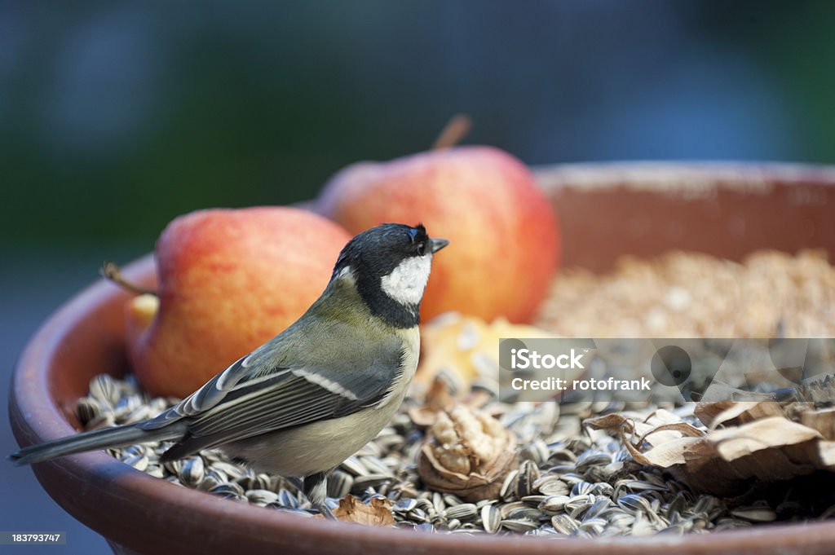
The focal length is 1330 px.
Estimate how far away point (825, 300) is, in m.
0.484
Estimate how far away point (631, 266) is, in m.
0.542
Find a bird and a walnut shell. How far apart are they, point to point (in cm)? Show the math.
Bird: pixel (303, 374), depth ≈ 33.1 cm
Walnut shell: pixel (466, 454), depth ≈ 35.5 cm
Offset in the image plane ≈ 4.8 cm
Depth offset = 35.5 − 33.1 = 2.4 cm
Straight-line distance = √(offset in the image plane² + depth offset²) = √(4.8² + 2.4²) = 5.4 cm
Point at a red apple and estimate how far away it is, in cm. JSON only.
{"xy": [461, 216], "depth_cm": 46.4}
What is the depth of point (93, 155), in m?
0.639
